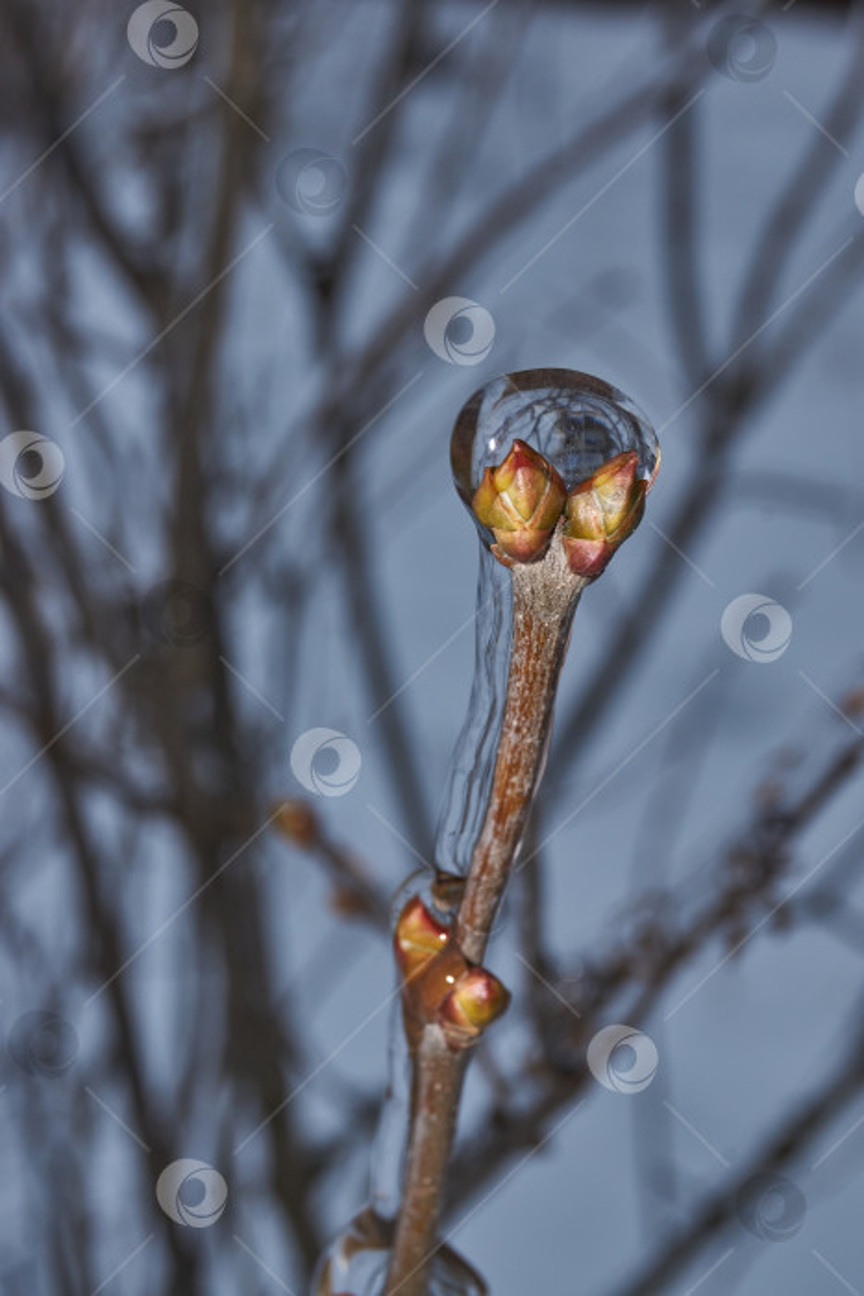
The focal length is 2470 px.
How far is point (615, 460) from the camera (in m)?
0.201
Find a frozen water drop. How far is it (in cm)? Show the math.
Position in the image: (550, 426)
Edge pixels: (454, 430), (648, 423)
Span in the image = √((648 - 454)² + (430 - 423)²) = 194 px
Real span ≈ 1.7 cm
Depth = focal length × real span / span in the image = 2470 × 1.7 / 194 = 21.6 cm
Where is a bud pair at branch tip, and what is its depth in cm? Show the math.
Position in the image: (548, 500)
Edge pixels: (472, 506), (642, 511)
Span in the image = √((642 - 472)² + (511 - 506)²) = 170 px
Real span ≈ 1.4 cm
Depth = focal length × real span / span in the image = 2470 × 1.4 / 170 = 20.3 cm
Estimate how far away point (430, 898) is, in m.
0.232
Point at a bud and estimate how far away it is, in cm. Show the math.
Position in the image: (604, 513)
Edge pixels: (574, 573), (633, 450)
Span in the image = √((633 - 574)² + (573 - 450)²) = 136 px
Real span ≈ 1.1 cm
Depth = focal length × real span / span in the image = 2470 × 1.1 / 136 = 20.0 cm
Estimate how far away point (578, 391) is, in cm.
21.3
